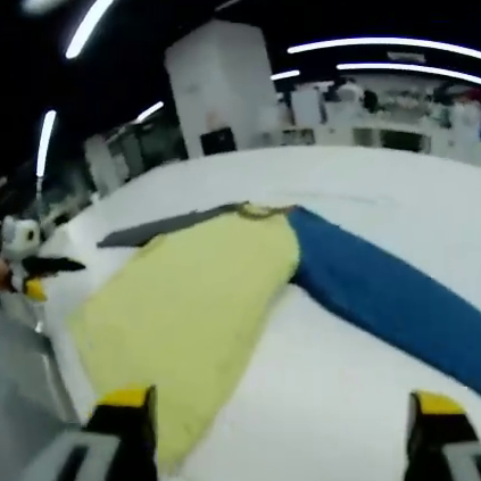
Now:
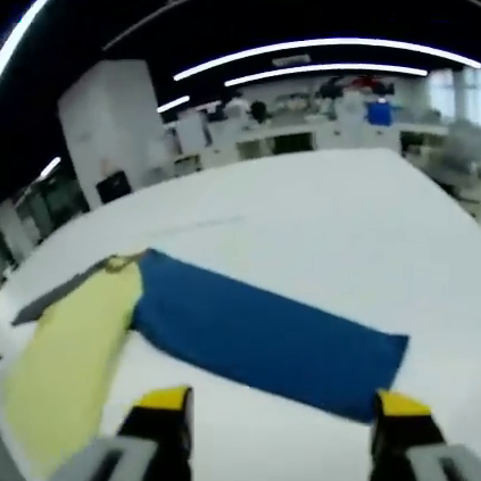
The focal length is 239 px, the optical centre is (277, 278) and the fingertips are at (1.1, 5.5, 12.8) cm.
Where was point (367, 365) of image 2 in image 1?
out of view
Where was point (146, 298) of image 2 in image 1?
[308, 254]
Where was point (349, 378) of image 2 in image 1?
out of view
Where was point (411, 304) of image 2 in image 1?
out of view
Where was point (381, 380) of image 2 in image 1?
out of view
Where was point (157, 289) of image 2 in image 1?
[319, 248]
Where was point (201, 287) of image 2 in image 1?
[366, 258]
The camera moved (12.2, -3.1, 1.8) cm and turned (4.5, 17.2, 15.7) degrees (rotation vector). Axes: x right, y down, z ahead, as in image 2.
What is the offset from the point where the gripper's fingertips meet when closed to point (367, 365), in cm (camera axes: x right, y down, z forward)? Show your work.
In image 1: out of view, so can't triangulate
Estimated depth ≈ 18.1 cm
Right of the camera ≈ 7.6 cm
Down from the camera ≈ 7.3 cm
Offset = (right, down, depth) − fingertips = (7.6, 7.3, 18.1) − (1.1, 5.5, 12.8) = (6.5, 1.8, 5.3) cm
Is that point where the fingertips would close? no
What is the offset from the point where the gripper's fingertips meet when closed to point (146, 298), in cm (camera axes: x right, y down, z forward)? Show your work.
In image 1: (308, 254)
Lens distortion: too large to triangulate
Estimated depth ≈ 29.8 cm
Right of the camera ≈ -18.4 cm
Down from the camera ≈ 2.7 cm
Offset = (right, down, depth) − fingertips = (-18.4, 2.7, 29.8) − (1.1, 5.5, 12.8) = (-19.5, -2.8, 17.0) cm
Is that point where the fingertips would close? no
